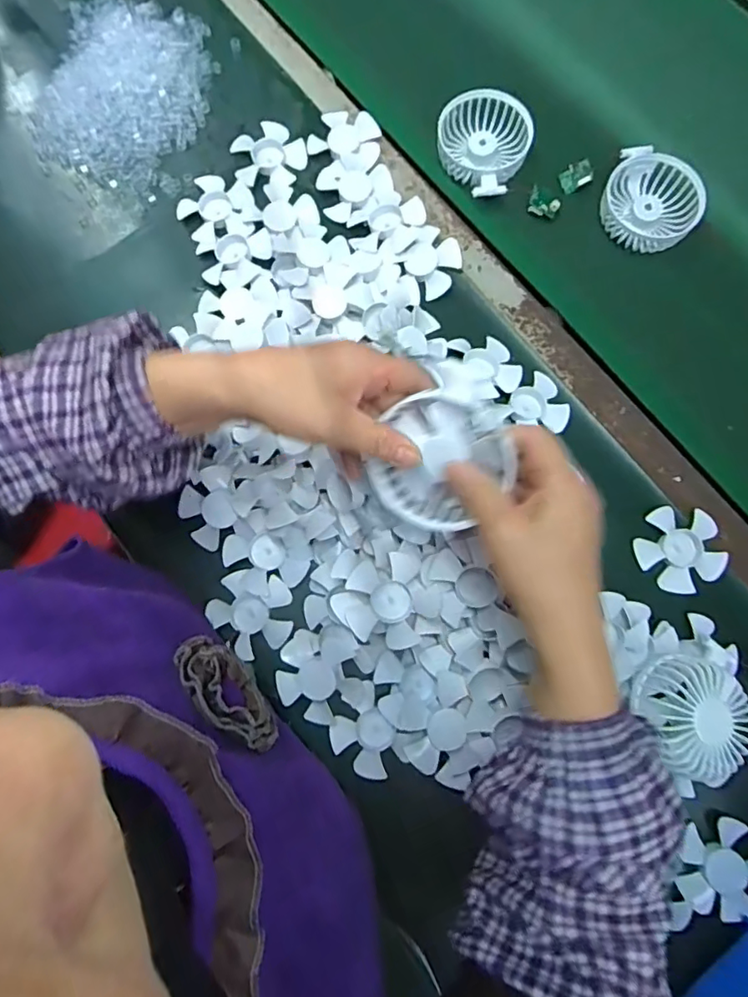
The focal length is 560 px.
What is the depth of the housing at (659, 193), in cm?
53.2
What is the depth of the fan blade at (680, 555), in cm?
46.5
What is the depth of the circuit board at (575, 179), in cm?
54.4
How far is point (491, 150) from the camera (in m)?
0.528
